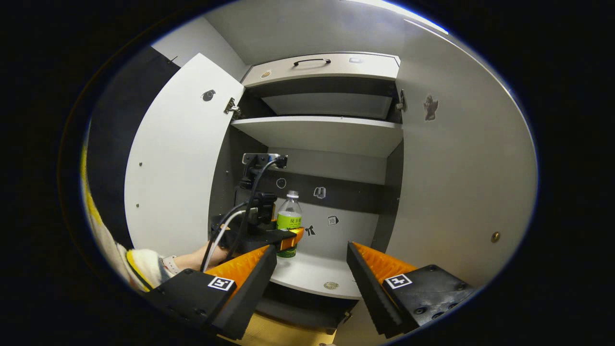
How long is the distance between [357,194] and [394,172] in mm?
170

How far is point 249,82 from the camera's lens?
40.2 cm

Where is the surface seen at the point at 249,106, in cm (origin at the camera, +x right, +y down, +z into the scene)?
(-21.2, -28.7, 46.5)

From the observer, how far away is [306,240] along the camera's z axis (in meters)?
0.53

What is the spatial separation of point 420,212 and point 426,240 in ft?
0.17

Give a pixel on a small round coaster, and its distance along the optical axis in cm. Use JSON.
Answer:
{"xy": [331, 286], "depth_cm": 29.3}

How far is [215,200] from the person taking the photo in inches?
15.81

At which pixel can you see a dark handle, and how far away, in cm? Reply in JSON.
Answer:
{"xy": [312, 61], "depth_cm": 35.1}

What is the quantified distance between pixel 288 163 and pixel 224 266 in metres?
0.53

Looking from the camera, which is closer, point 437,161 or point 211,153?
point 437,161

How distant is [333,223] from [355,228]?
0.08 m

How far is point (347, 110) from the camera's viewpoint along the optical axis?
536mm

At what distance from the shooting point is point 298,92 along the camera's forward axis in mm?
439

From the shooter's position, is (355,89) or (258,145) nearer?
(355,89)

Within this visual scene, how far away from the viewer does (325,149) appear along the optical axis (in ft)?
1.77

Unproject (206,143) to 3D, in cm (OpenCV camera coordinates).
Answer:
(-27.6, -10.3, 33.8)

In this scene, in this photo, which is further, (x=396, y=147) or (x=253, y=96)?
(x=253, y=96)

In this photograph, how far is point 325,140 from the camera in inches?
17.87

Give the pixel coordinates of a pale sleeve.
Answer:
(141, 266)

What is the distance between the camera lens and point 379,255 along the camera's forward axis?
105 millimetres
